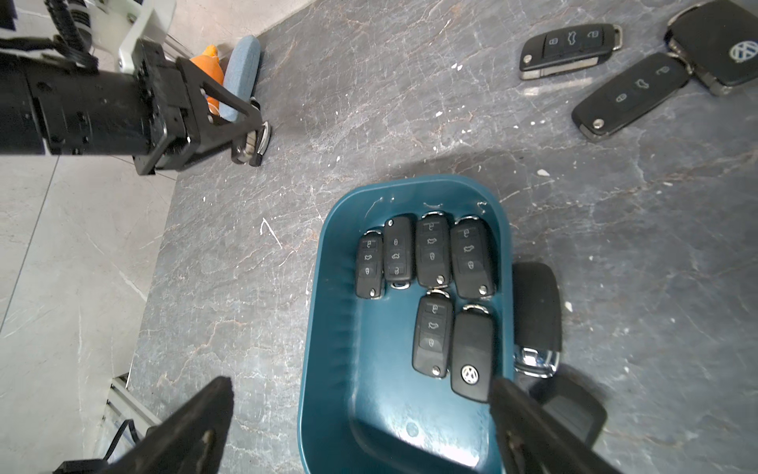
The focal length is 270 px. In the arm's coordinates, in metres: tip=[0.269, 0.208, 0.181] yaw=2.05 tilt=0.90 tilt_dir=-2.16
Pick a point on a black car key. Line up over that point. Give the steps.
Black car key: pixel (640, 87)
Spot straight below the gripper: (460, 352)
Offset right in the image ≈ 0.145 m
Offset up in the image ≈ 0.178 m
Image right, in the arm's axes = (cos(yaw), sin(yaw)) = (cos(2.05), sin(2.05)) = (-0.461, 0.887)
Image up, in the arm's axes = (-sin(yaw), cos(yaw)) = (-0.887, -0.461)
Move = offset right × image right + offset up × image up = 0.145 × (-0.461, 0.887) + 0.178 × (-0.887, -0.461) = (-0.225, 0.047) m
Target = tip + move = (0.269, 0.208) + (-0.225, 0.047) = (0.044, 0.255) m
Length of the move = √((-0.225)² + 0.047²) = 0.230 m
Lined up to begin with (within 0.02 m)? 0.230 ≥ 0.02, so no
